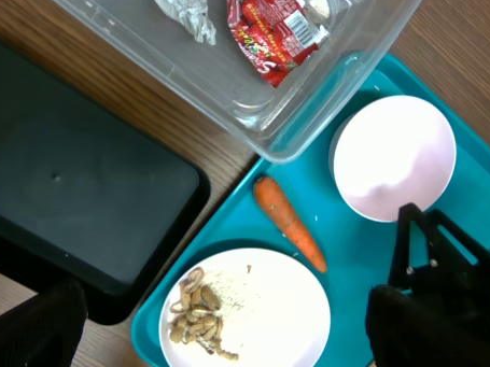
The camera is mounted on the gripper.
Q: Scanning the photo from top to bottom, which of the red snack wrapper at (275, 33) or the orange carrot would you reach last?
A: the orange carrot
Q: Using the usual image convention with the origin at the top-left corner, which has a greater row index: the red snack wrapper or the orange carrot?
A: the orange carrot
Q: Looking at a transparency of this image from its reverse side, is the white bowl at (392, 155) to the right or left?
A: left
